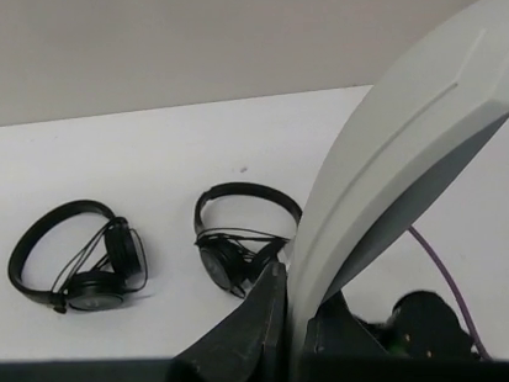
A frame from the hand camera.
<question>What is the depth value of the headphones at <96, 288> in centimetres? Number only.</question>
<answer>57.6</answer>
<question>For the headphones at <96, 288>, is its width over 7 centimetres?</question>
<answer>Yes.</answer>
